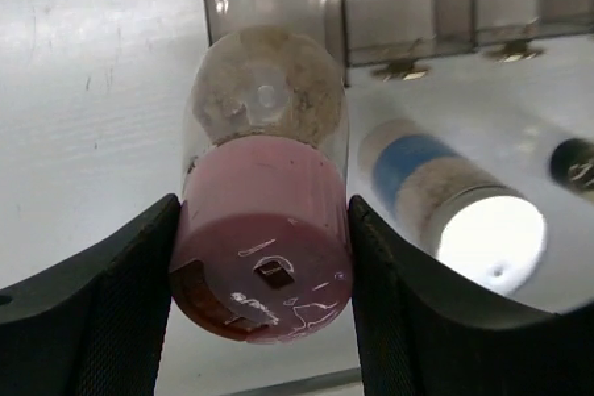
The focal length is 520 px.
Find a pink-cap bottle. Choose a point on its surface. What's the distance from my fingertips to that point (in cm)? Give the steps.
Where the fingertips would meet: pixel (262, 200), depth ≈ 14.9 cm
Pink-cap bottle: pixel (261, 272), depth ≈ 12.3 cm
Ahead = object depth - fingertip depth = 12.3 - 14.9 = -2.6 cm
Right of the fingertips ≈ 0.1 cm
Down from the fingertips ≈ 1.4 cm
Straight-line distance = sqrt(ahead^2 + right^2 + down^2) = sqrt((-2.6)^2 + 0.1^2 + 1.4^2) = 3.0 cm
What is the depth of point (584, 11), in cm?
37.7
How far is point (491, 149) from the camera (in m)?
0.398
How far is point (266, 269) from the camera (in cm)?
12.3
